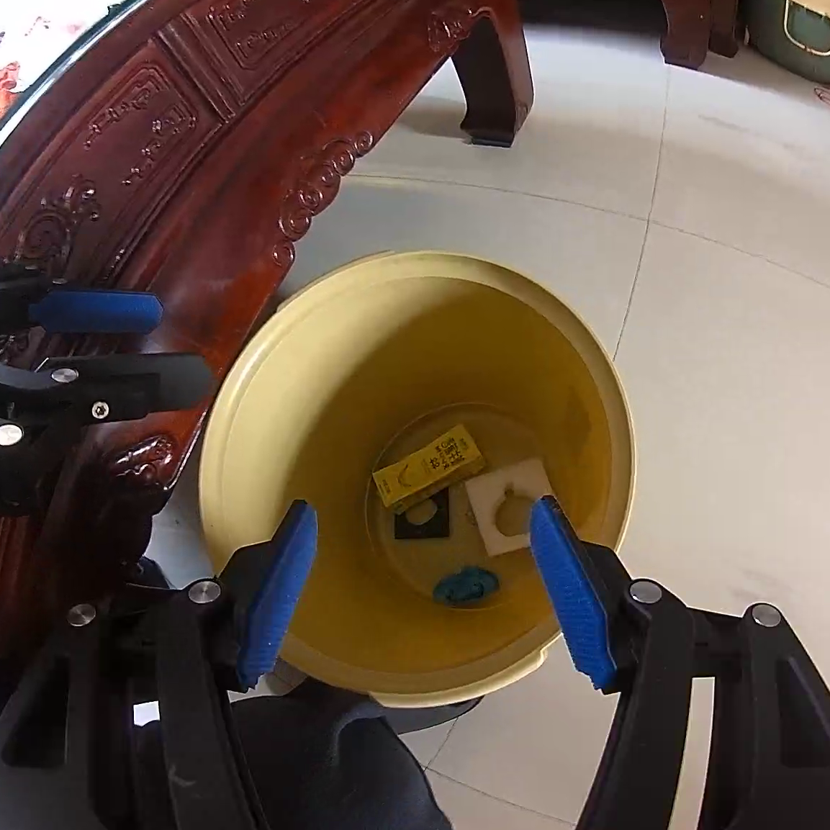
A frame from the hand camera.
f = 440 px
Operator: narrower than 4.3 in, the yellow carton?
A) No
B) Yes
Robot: B
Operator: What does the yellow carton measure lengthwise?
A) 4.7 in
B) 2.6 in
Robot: A
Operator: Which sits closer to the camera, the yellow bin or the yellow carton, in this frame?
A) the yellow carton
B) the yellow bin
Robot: B
